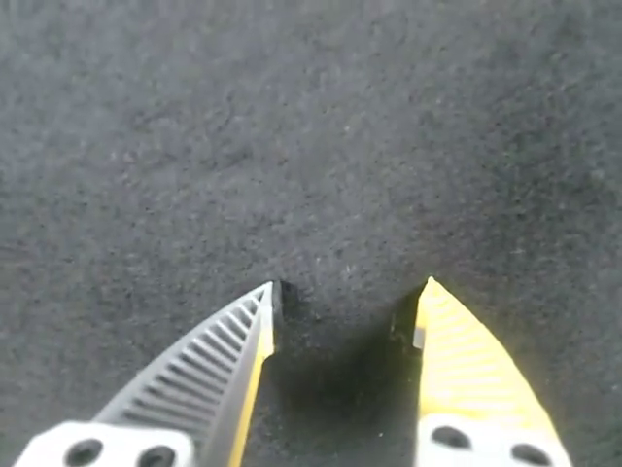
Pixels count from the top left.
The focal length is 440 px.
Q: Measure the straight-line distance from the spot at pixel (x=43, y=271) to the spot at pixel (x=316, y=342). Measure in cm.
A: about 8 centimeters
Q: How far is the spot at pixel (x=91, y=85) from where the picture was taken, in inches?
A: about 4 inches
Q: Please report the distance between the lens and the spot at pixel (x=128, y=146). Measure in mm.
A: about 106 millimeters
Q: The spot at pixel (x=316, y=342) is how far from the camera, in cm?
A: about 12 centimeters
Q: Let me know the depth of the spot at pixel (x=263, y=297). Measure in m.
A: about 0.11 meters
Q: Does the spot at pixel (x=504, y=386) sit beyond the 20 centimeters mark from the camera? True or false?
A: false
